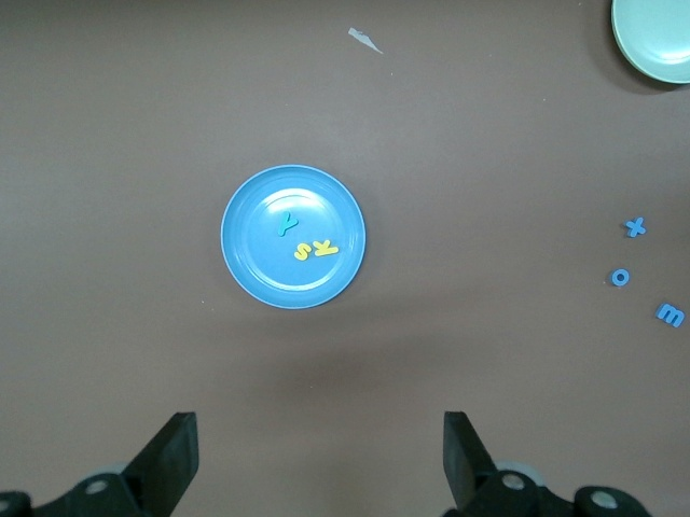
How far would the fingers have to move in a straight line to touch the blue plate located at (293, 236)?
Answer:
Approximately 43.9 cm.
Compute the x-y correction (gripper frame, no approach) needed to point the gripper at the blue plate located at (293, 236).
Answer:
Left by 6.7 cm and up by 6.2 cm.
